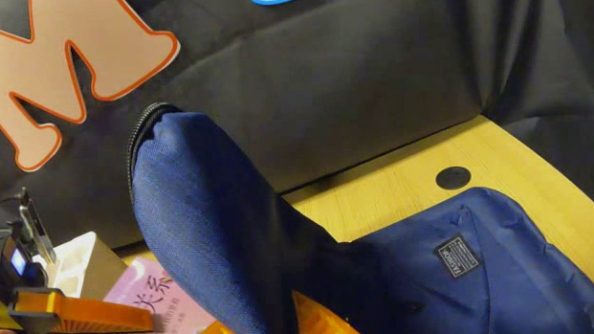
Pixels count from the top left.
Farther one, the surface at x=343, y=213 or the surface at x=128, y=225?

It would be the surface at x=128, y=225.

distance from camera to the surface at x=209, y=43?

It's about 0.356m away.

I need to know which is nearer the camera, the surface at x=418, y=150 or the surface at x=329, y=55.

It's the surface at x=329, y=55.

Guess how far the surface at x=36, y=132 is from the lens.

Roughly 0.361m from the viewpoint.

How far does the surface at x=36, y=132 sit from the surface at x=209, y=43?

~0.329m

